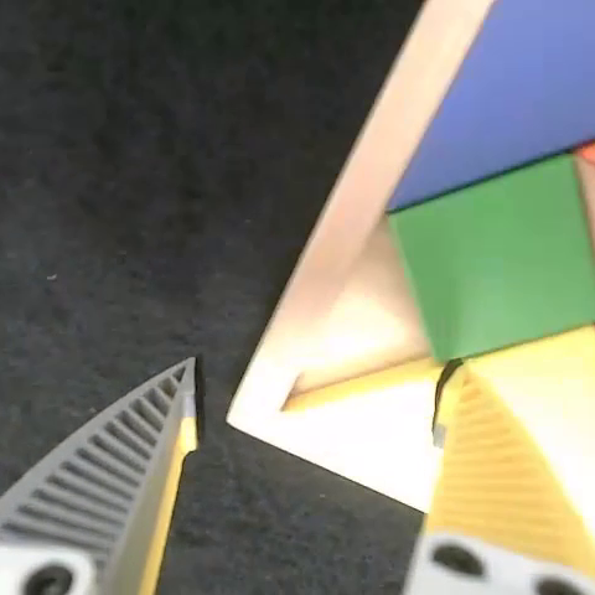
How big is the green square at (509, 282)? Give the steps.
Real span ≈ 3.6 cm
Opposite edges: (479, 184), (528, 340)
Span in pixels = √((528 - 479)² + (340 - 184)²) = 164 px
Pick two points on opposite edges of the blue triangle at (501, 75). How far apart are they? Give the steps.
Real span ≈ 2.8 cm
Opposite edges: (483, 24), (532, 160)
Span in pixels = √((532 - 483)² + (160 - 24)²) = 145 px
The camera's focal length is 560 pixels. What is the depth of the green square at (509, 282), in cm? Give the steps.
Distance from the camera = focal length · real span / span in pixels = 560 · 3.6 / 164 = 12.3 cm
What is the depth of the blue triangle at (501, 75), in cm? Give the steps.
Distance from the camera = focal length · real span / span in pixels = 560 · 2.8 / 145 = 10.8 cm
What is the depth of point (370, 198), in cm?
12.1
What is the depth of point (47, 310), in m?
0.14
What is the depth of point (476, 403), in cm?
11.0
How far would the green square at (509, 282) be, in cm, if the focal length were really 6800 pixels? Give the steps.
Distance from the camera = focal length · real span / span in pixels = 6800 · 3.6 / 164 = 149.3 cm
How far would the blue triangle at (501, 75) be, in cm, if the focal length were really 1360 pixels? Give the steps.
Distance from the camera = focal length · real span / span in pixels = 1360 · 2.8 / 145 = 26.3 cm
